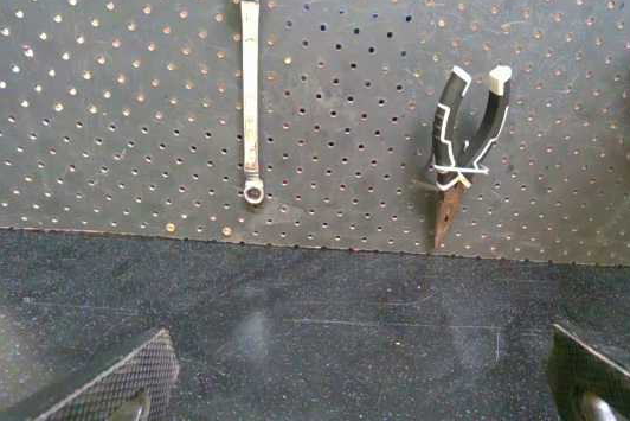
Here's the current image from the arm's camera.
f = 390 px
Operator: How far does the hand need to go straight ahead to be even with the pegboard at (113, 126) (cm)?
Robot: 23.1 cm
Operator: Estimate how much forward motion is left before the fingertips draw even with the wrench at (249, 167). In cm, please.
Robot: 23.9 cm
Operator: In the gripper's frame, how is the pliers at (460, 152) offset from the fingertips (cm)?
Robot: right by 8.0 cm, down by 3.3 cm, forward by 26.0 cm
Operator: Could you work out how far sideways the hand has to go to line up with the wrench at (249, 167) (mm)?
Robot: left by 104 mm
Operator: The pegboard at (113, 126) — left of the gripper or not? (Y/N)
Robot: Y
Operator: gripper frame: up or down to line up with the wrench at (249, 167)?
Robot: down
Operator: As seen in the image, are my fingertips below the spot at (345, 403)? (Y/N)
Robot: N
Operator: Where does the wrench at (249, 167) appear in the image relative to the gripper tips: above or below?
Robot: above
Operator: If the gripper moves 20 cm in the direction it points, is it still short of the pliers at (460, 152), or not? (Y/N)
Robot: Y
